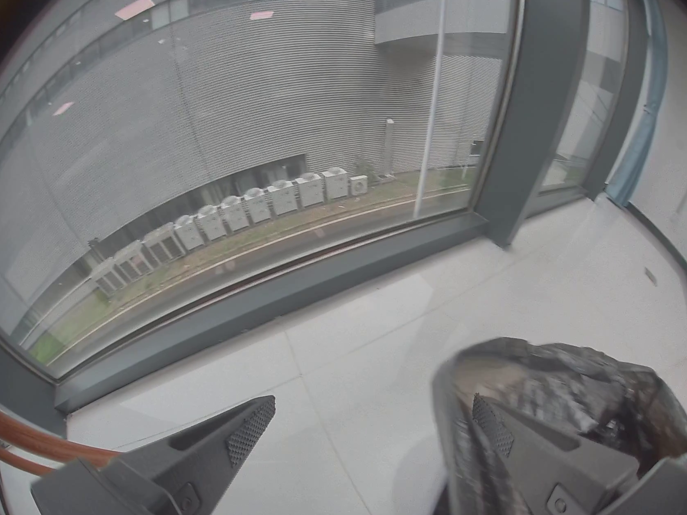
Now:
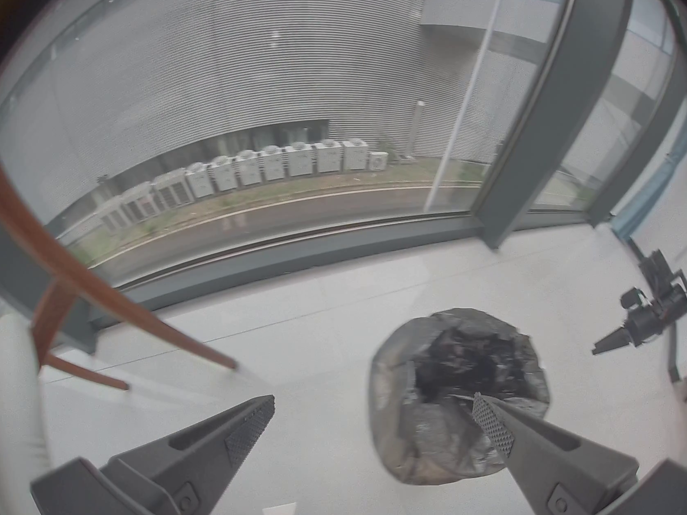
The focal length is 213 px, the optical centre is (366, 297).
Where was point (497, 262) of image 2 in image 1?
[512, 262]
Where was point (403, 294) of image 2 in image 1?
[405, 332]
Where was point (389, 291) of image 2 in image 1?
[386, 331]
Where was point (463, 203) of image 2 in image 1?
[457, 198]
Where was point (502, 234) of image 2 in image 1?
[514, 226]
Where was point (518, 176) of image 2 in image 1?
[518, 149]
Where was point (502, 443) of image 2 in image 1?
on the gripper
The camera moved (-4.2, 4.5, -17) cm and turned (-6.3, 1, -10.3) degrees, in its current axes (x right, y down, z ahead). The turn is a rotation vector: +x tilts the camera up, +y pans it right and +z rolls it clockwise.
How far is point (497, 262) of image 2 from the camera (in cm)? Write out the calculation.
Same point in image 1: (512, 262)
Lens distortion: too large to triangulate
Depth ≈ 73.1 cm
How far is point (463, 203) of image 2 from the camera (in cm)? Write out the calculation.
Same point in image 1: (457, 198)
Lens distortion: too large to triangulate
Depth ≈ 74.5 cm
